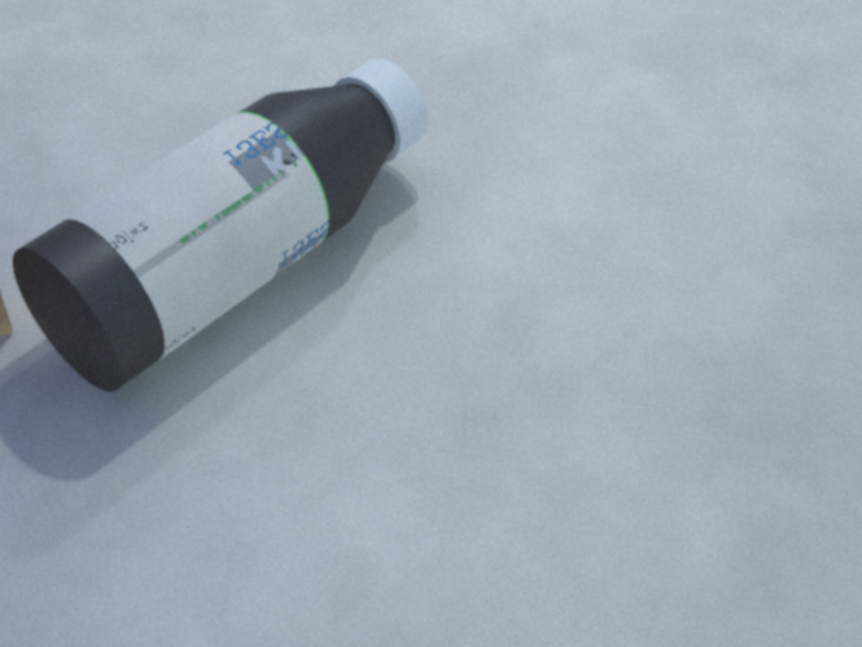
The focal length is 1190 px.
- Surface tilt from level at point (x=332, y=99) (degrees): 22°
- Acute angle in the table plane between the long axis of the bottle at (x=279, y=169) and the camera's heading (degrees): 39°
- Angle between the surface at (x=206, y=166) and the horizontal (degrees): 5°
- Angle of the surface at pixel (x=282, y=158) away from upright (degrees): 59°
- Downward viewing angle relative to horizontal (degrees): 48°
